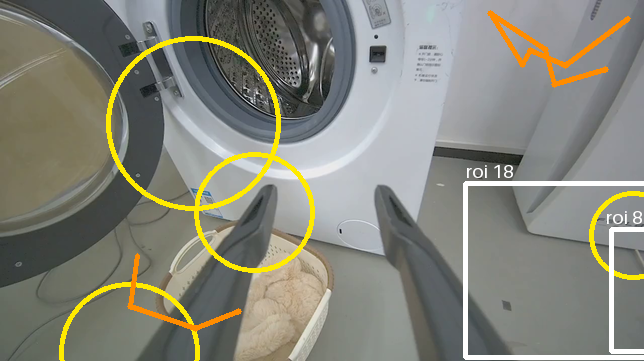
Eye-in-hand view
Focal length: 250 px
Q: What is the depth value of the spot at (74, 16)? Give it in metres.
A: about 0.346m
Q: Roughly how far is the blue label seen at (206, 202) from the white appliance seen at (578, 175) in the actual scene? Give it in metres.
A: about 0.901m
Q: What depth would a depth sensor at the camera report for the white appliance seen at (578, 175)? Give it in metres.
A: about 0.488m
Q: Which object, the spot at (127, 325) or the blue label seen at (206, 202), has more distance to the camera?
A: the blue label seen at (206, 202)
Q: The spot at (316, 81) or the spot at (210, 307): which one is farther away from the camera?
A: the spot at (316, 81)
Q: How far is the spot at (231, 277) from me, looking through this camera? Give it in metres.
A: about 0.070m
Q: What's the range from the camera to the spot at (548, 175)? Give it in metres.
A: about 0.562m
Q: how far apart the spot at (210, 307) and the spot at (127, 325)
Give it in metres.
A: about 0.723m
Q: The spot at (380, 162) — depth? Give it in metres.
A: about 0.437m
